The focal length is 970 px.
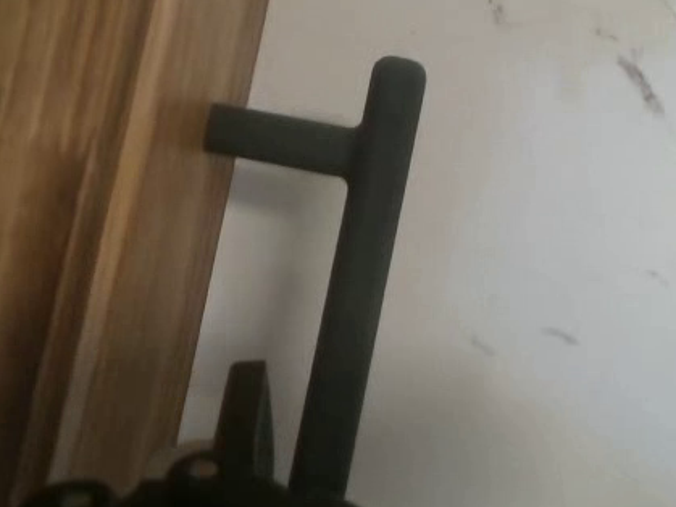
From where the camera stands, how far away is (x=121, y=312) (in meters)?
0.212

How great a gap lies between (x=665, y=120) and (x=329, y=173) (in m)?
0.121

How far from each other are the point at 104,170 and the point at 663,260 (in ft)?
0.642

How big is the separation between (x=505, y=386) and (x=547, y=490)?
3.4cm

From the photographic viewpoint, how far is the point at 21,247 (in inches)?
7.34

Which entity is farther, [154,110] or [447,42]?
[447,42]

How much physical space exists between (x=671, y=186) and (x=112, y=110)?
0.196 meters

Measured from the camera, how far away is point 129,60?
0.191 metres

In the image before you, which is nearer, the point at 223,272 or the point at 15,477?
the point at 15,477

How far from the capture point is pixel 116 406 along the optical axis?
22.6cm

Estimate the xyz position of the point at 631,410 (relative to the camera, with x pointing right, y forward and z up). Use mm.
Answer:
(92, 315, -49)

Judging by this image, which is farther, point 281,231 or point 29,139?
point 281,231

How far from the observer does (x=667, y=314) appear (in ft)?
1.034

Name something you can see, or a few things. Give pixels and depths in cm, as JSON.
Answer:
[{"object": "handle", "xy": [362, 265], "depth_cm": 25.9}]

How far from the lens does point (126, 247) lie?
0.203 meters

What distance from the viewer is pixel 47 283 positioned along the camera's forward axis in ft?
0.617

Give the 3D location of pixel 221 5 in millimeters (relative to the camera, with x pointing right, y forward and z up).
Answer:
(-30, 248, 64)

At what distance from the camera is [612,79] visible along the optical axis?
31.8cm
